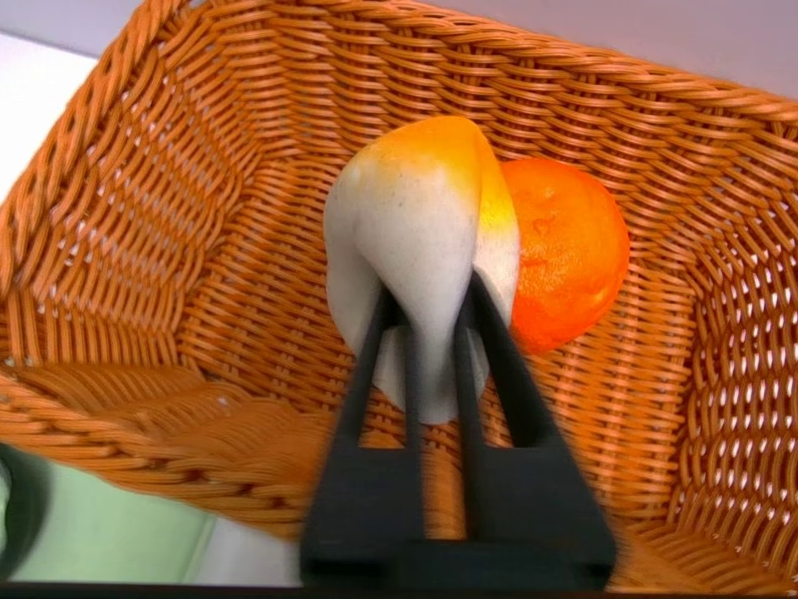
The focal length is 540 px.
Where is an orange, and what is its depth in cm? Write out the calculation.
Location: (566, 249)
Endpoints: (562, 163), (574, 337)
Size in pixels = sqrt((574 - 562)^2 + (337 - 163)^2) = 174 px
Real size ≈ 6.2 cm
Depth = focal length * real size / size in pixels = 540 * 6.2 / 174 = 19.2 cm
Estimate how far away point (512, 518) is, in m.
0.06
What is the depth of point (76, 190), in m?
0.19
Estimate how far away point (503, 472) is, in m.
0.07
